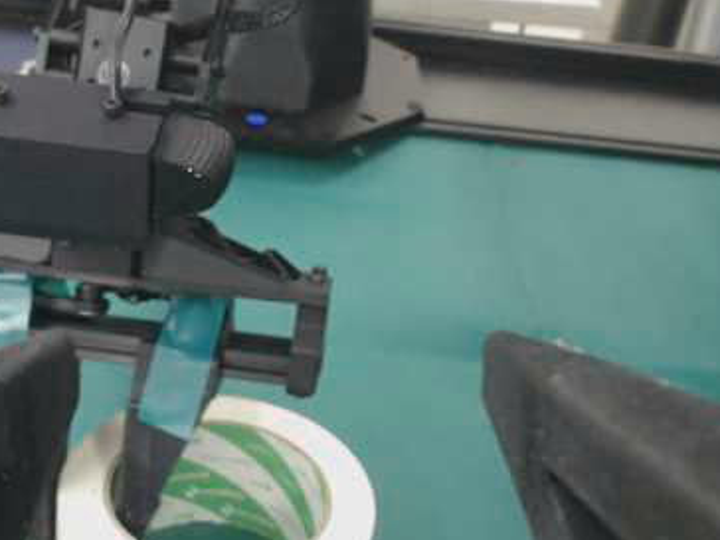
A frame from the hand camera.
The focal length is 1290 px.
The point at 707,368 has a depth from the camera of sixty-nine centimetres.
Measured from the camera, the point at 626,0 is three hundred seventy-eight centimetres away.
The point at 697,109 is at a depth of one hundred four centimetres.
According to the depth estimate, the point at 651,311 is seventy-four centimetres from the camera.
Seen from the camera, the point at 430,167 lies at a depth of eighty-eight centimetres.
